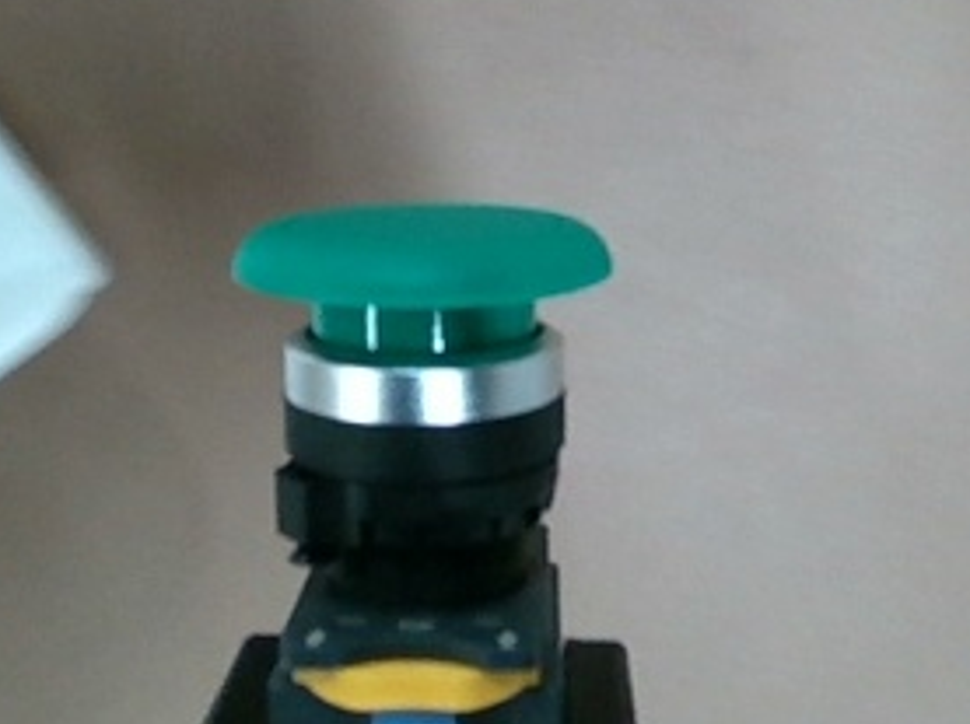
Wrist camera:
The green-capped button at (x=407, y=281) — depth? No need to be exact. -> 0.13 meters
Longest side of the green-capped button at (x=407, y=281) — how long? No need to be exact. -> 0.04 meters
